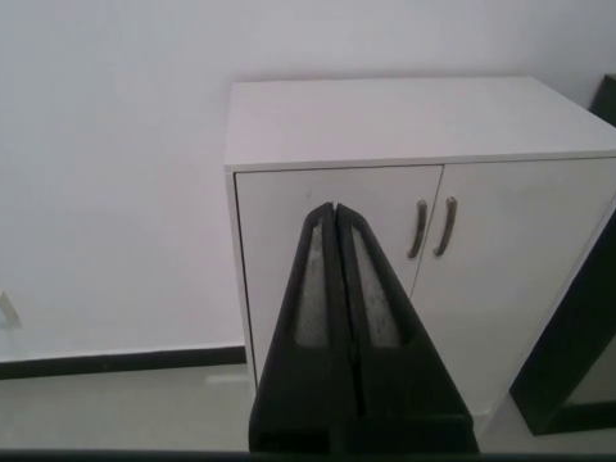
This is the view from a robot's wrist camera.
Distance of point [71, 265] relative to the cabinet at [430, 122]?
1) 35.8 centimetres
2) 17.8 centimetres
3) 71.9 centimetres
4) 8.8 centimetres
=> 3
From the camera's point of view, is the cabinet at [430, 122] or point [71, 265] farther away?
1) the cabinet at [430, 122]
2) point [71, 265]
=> 2
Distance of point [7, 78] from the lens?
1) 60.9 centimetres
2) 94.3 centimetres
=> 1
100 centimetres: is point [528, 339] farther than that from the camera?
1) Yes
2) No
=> 2
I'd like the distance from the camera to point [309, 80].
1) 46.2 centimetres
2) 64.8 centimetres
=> 2
